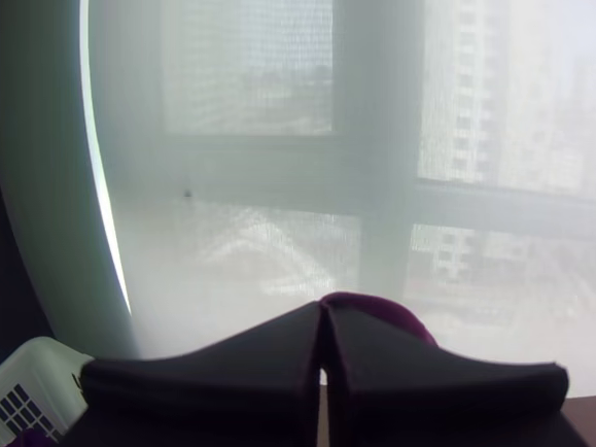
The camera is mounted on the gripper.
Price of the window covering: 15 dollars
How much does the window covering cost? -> The window covering costs 15 dollars.
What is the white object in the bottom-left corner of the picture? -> A plastic basket
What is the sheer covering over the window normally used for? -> Softening daylight and giving privacy
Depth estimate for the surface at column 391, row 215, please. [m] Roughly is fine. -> Approx. 0.52 m
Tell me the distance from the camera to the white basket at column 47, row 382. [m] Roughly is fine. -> Approx. 0.48 m
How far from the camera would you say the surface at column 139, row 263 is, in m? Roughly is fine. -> Approx. 0.70 m
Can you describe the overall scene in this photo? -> A dark two-fingered gripper reaches in from the bottom of the view, with a rounded dark purple shape just behind it. Beyond it, a pale sheer covering hangs over a large bright window, and tall buildings show faintly through it. Part of a light plastic container with a grid of openings is visible at one side.
